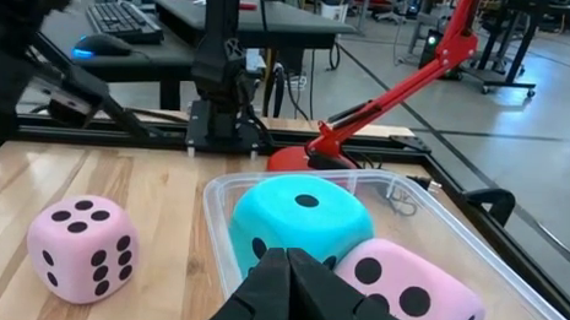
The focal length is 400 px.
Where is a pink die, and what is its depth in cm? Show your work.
Position in the image: (82, 242)
Edges: (37, 271), (131, 224)
Span in the image = √((131 - 37)² + (271 - 224)²) = 105 px
Actual span ≈ 9.8 cm
Distance = focal length × actual span / span in the image = 400 × 9.8 / 105 = 37.3 cm
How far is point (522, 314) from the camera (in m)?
0.244
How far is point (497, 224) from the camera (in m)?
0.561
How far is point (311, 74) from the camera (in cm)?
374.0
